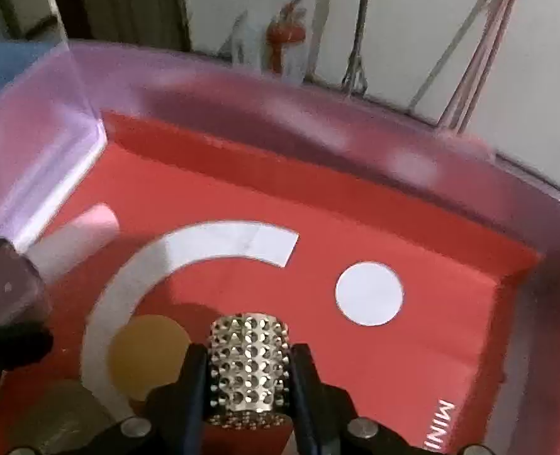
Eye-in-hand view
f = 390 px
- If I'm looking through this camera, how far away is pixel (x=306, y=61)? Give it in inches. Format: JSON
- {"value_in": 50.5}
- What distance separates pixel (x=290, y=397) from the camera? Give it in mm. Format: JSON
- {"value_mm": 102}
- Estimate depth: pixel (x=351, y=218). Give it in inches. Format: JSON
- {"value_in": 7.7}
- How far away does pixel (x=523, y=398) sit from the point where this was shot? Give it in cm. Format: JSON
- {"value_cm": 14.8}
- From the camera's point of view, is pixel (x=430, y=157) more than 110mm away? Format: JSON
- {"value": true}
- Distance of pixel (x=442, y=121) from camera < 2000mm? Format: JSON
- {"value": true}
